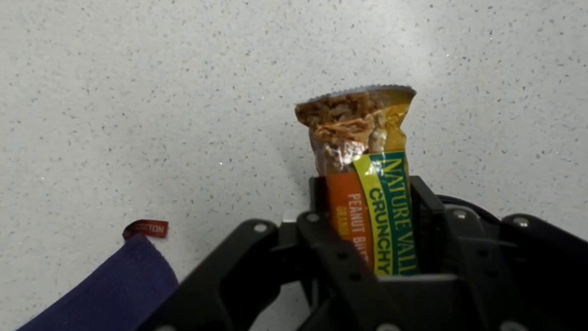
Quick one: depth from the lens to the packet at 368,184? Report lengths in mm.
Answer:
Close to 156 mm.
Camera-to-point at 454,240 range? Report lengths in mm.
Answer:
106 mm or so.
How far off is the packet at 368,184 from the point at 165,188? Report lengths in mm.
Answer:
173 mm
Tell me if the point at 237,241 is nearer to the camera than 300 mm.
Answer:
Yes.
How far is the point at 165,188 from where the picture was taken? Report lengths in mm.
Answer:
It's about 270 mm away.
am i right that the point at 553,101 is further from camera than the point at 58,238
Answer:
No.
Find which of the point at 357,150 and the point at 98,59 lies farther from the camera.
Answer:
The point at 98,59, by depth.
